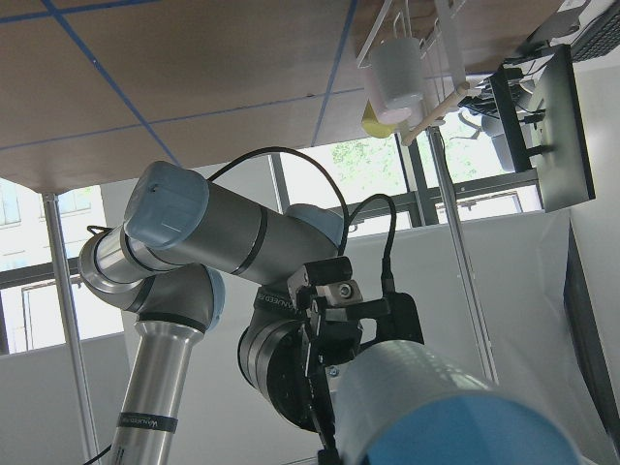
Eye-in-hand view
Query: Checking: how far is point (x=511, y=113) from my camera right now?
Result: 116.1 centimeters
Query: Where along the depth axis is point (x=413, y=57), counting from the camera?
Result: 63.8 centimeters
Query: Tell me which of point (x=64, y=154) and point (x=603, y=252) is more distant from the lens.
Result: Point (x=603, y=252)
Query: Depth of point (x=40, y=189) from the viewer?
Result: 123.6 centimeters
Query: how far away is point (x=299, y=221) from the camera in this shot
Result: 45.9 centimeters
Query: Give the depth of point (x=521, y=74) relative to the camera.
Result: 134.4 centimeters
